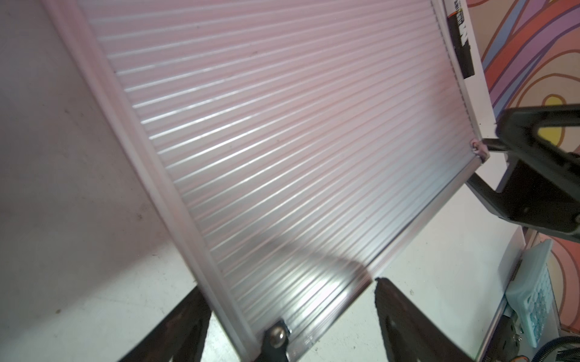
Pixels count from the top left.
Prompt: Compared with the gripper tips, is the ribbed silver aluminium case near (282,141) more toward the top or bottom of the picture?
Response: Top

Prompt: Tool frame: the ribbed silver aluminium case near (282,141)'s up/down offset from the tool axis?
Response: Up: 6 cm

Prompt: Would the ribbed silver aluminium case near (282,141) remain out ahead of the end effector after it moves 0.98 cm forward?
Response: Yes

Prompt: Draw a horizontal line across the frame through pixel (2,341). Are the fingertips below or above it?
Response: Above

